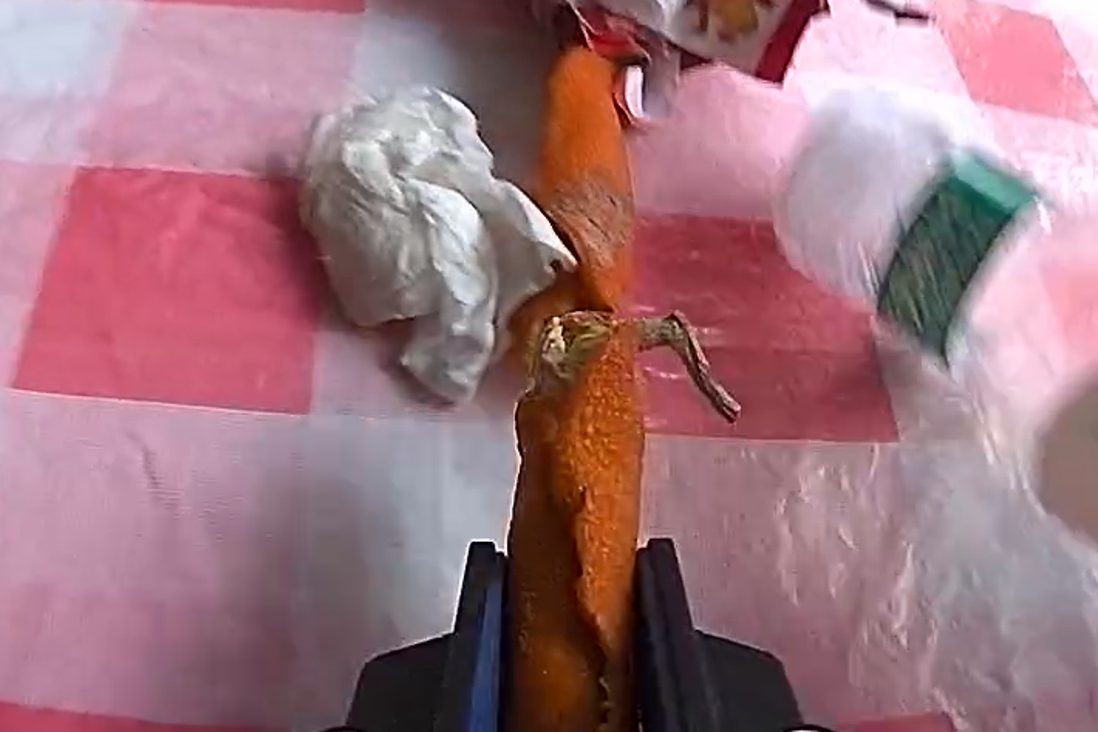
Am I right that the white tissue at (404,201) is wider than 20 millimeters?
yes
